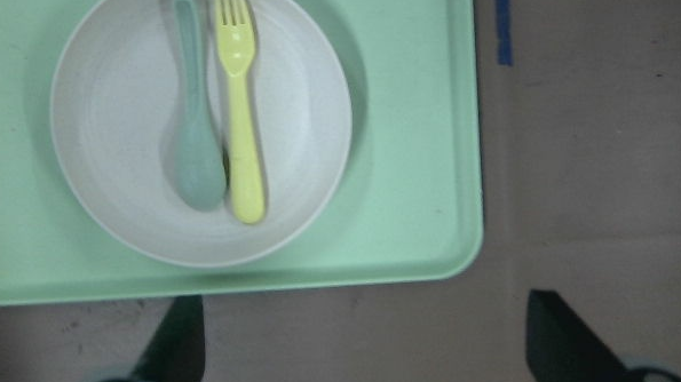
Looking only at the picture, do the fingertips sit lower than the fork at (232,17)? Yes.
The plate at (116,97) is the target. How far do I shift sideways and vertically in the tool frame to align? 16 cm to the left, 5 cm up.
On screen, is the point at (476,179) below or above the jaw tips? Above.
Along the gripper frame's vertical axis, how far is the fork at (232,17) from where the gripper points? 10 cm up.
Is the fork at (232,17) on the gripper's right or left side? Left.
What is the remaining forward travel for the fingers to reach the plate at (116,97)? 21 cm.
